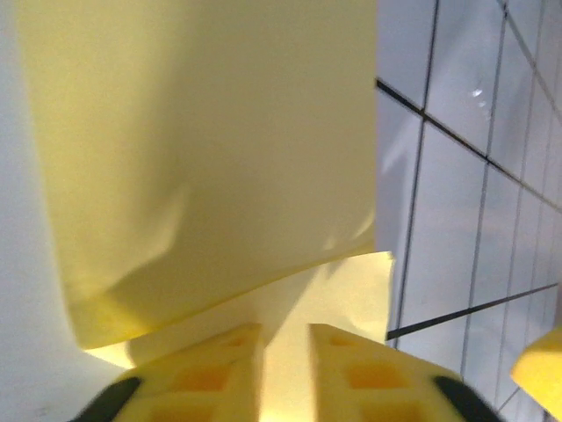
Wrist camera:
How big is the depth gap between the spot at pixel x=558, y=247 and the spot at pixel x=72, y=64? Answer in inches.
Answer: 16.1
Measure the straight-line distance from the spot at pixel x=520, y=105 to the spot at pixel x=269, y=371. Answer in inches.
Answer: 11.6
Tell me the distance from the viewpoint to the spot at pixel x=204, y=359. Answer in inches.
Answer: 2.8
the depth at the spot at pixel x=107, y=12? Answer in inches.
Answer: 2.5
